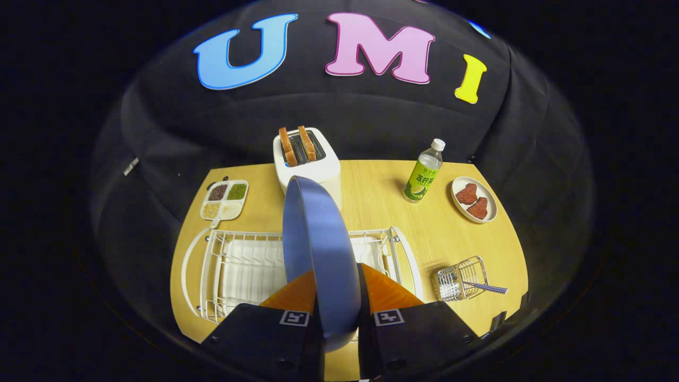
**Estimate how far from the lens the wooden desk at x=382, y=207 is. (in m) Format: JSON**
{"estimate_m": 0.458}

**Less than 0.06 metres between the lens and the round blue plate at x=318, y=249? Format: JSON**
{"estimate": false}

